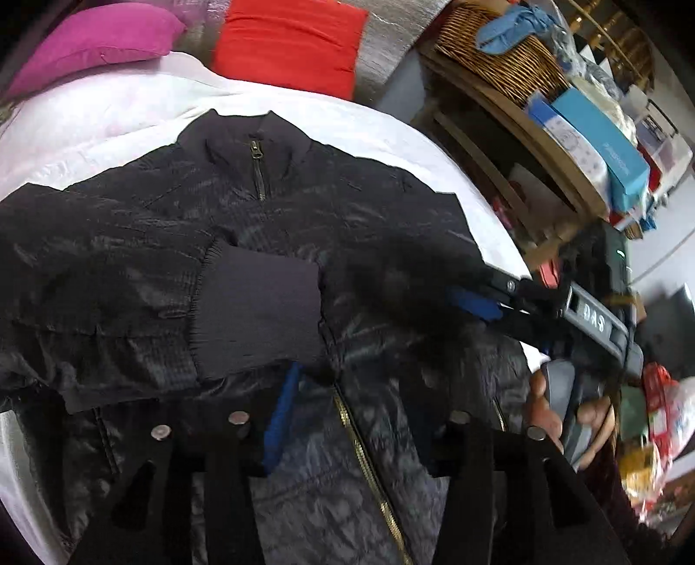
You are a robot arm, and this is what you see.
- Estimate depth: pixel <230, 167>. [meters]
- I'd say 0.231 m.
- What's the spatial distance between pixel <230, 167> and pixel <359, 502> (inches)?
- approx 12.4 in
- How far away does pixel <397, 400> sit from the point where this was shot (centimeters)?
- Close to 19.3 cm.
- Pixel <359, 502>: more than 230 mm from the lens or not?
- nope
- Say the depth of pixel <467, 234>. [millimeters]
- The depth is 323 mm.
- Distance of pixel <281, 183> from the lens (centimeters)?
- I'd say 25.1 cm.
